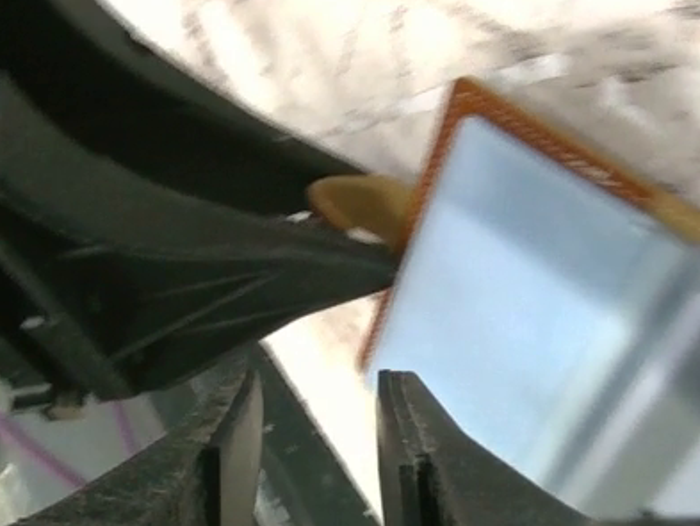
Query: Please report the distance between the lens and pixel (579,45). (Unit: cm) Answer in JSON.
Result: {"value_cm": 18}
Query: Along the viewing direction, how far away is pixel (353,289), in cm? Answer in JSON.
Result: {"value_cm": 21}
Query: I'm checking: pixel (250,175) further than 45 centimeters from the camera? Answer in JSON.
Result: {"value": false}
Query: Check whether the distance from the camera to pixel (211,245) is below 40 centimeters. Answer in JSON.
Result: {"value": true}
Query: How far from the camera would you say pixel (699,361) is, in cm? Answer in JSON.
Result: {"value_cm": 16}
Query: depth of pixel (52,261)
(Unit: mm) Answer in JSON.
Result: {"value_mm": 161}
